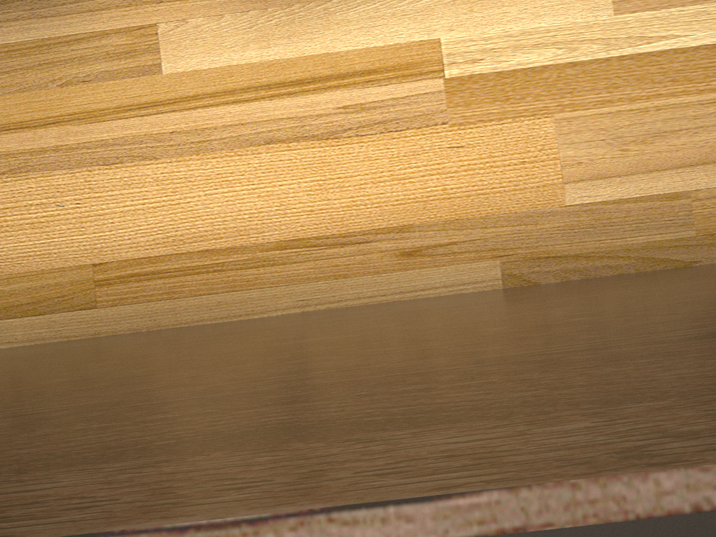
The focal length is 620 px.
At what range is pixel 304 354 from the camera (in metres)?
0.71

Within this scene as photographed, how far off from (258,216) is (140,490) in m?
0.96

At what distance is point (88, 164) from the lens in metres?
1.27

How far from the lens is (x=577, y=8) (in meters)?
1.25

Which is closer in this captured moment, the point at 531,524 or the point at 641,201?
the point at 531,524

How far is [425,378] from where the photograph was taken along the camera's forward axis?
50cm

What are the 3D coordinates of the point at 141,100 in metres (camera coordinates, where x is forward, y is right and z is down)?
(1.27, -0.44, -0.29)

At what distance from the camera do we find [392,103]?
4.11ft

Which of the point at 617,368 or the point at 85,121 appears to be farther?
the point at 85,121

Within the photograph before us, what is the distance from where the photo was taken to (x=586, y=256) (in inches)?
48.8

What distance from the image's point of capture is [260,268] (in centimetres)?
126

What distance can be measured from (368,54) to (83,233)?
2.25 ft

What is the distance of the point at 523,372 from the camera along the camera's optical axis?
1.58 ft

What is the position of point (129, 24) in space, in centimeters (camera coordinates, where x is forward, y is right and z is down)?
(127, -47, -45)

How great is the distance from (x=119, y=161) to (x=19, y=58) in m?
0.30

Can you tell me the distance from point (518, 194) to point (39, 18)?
3.43 feet

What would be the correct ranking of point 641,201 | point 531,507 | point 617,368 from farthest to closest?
point 641,201, point 617,368, point 531,507

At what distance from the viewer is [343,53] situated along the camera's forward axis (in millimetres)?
1257

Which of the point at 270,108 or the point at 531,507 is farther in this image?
the point at 270,108

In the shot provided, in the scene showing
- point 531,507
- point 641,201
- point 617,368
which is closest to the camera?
point 531,507

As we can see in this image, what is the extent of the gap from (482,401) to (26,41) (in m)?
1.27

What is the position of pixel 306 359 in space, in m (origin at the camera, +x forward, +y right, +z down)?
(0.67, -0.06, 0.13)

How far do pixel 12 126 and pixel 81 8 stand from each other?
0.92ft
